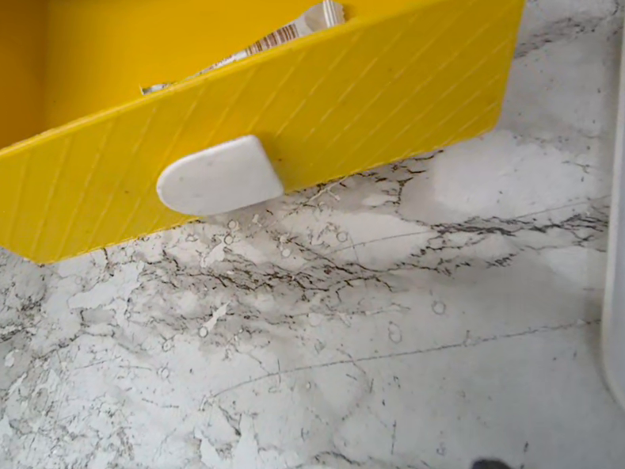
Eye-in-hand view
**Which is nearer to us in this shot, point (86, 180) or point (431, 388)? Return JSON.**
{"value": "point (86, 180)"}

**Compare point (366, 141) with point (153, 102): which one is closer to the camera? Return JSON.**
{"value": "point (153, 102)"}

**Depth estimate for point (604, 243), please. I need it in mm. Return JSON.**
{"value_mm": 251}

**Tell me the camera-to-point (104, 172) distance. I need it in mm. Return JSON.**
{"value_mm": 160}

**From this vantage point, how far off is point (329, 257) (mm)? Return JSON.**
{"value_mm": 272}

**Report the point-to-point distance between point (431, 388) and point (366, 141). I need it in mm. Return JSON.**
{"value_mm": 114}

